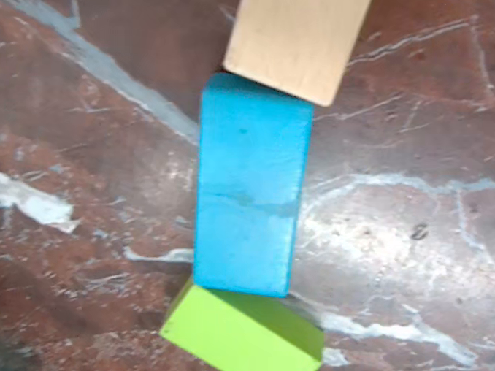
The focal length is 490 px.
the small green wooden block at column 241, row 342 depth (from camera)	160 mm
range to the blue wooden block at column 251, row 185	135 mm
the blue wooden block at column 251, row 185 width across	29 mm
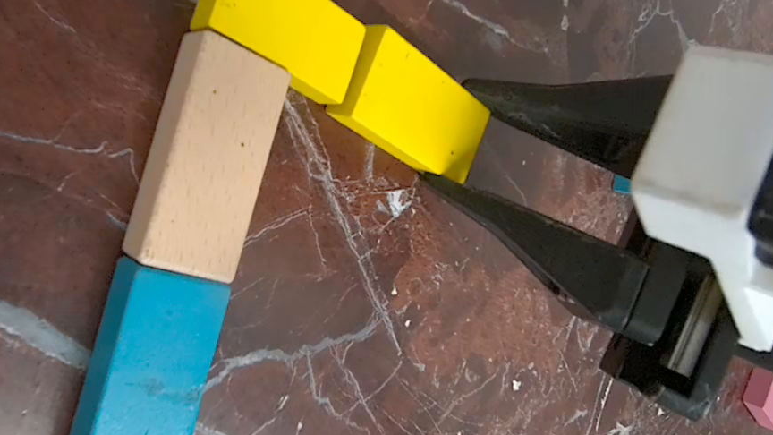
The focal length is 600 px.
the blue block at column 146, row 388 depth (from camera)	159 mm
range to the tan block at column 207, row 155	160 mm
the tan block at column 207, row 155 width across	32 mm
